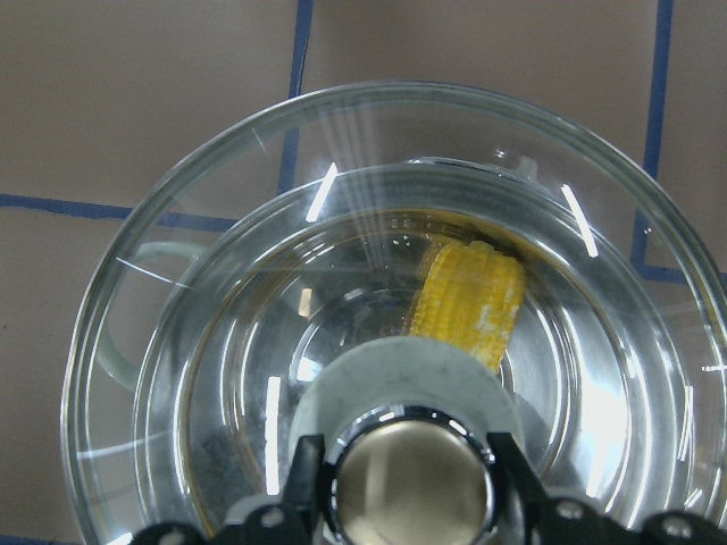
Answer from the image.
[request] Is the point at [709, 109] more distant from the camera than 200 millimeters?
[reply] yes
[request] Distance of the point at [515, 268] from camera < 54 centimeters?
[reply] yes
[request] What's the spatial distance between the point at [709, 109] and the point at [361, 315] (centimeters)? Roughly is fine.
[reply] The distance is about 27 centimeters.
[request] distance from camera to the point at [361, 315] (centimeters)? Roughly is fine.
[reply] Depth: 29 centimeters.
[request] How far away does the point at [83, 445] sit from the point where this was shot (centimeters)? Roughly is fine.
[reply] Looks like 19 centimeters.
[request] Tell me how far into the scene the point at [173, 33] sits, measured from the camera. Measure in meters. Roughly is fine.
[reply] Somewhere near 0.35 meters.
